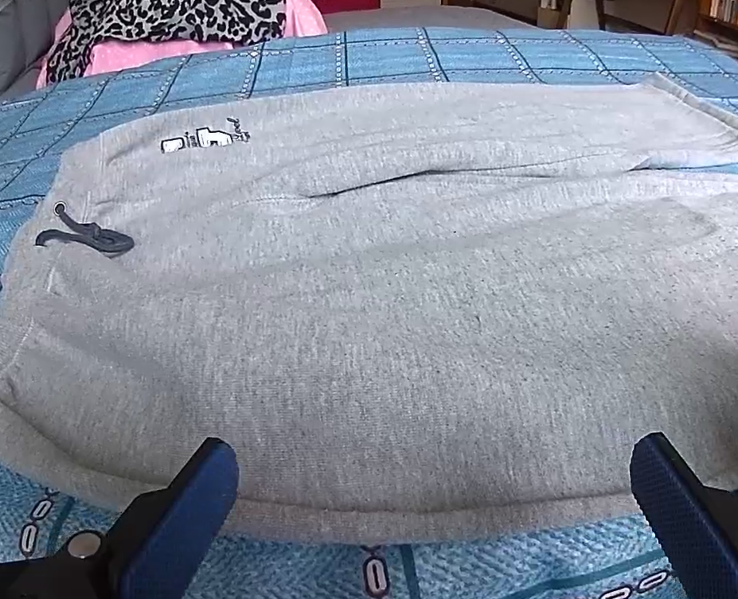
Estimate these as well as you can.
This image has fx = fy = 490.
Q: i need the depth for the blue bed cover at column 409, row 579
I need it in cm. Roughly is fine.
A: Roughly 14 centimetres.
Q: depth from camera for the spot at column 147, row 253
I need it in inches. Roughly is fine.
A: It's about 11 inches away.
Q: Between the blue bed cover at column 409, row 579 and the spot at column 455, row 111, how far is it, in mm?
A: Best guess: 434 millimetres.
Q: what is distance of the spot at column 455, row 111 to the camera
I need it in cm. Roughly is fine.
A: Roughly 46 centimetres from the viewpoint.
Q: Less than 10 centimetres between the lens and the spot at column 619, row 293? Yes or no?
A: no
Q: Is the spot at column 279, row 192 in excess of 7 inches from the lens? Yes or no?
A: yes
